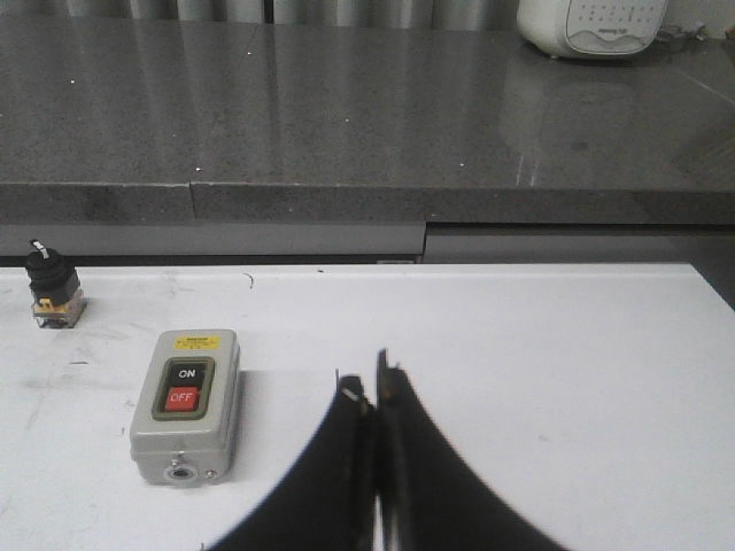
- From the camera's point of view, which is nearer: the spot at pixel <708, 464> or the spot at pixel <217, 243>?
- The spot at pixel <708, 464>
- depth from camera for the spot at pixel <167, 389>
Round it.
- Approximately 14 inches
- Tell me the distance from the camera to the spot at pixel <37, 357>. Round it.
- Approximately 18 inches
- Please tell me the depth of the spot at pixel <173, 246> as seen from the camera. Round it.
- Approximately 22 inches
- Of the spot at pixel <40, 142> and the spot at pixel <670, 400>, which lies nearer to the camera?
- The spot at pixel <670, 400>
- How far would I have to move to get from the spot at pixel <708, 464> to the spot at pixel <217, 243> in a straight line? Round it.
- Approximately 18 inches
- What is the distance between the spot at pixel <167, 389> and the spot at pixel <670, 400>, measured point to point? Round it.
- Approximately 15 inches
